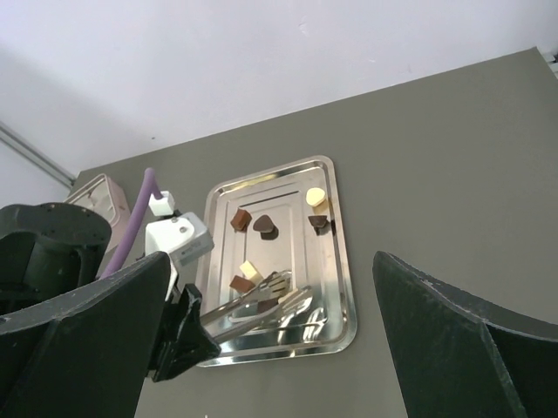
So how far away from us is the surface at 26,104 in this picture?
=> approximately 780 mm
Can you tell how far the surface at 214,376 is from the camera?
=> approximately 485 mm
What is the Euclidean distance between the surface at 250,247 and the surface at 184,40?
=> approximately 403 mm
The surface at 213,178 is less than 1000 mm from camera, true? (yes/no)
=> yes
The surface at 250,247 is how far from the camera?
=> approximately 586 mm
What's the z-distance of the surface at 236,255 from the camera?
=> approximately 588 mm
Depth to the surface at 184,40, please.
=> approximately 629 mm
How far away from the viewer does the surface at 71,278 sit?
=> approximately 249 mm
